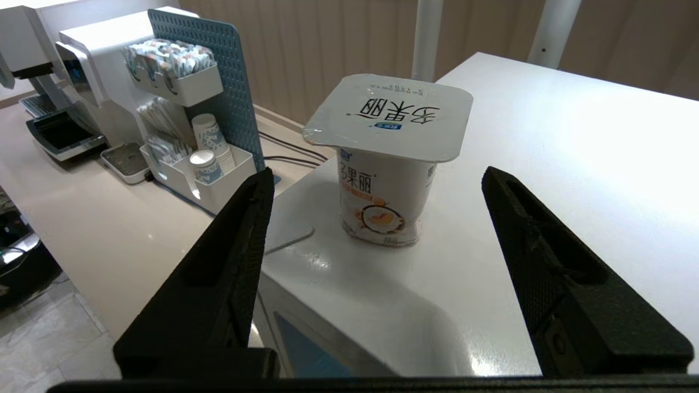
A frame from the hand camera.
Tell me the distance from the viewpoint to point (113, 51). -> 32.1 in
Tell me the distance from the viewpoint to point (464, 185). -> 8.0 in
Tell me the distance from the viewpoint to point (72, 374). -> 58.8 in
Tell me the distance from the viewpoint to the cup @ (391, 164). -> 5.5 in
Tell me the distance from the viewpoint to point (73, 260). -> 31.1 in
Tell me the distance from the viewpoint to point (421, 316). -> 5.6 in
